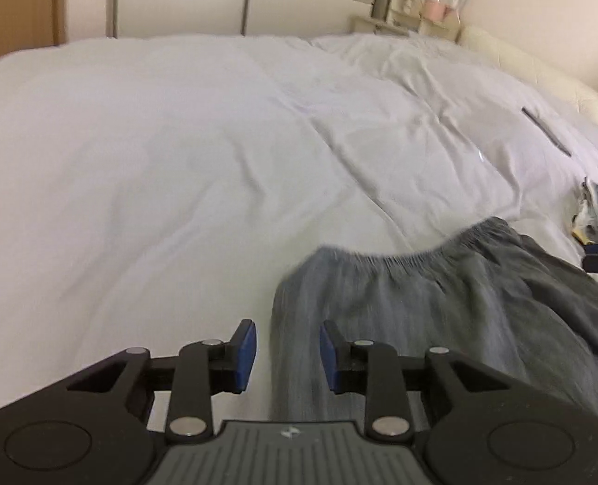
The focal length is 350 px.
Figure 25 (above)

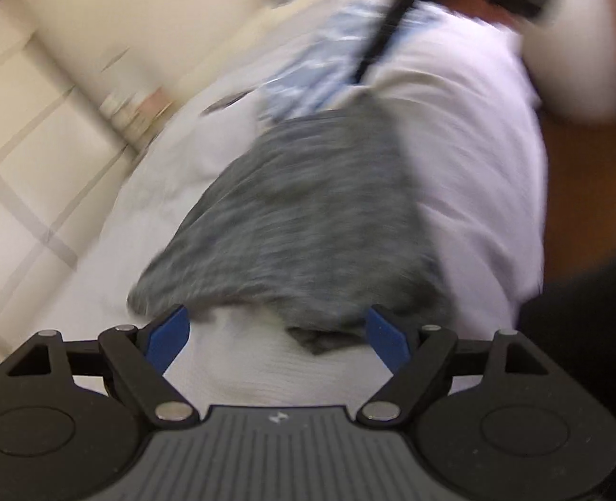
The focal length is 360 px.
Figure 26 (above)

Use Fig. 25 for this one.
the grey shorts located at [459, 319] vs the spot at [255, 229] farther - the spot at [255, 229]
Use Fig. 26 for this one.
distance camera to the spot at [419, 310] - 18.9 cm
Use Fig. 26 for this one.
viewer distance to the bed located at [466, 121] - 28.6 cm
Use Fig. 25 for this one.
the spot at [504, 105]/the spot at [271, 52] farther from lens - the spot at [271, 52]
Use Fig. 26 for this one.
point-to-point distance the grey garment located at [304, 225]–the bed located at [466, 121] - 17.8 cm
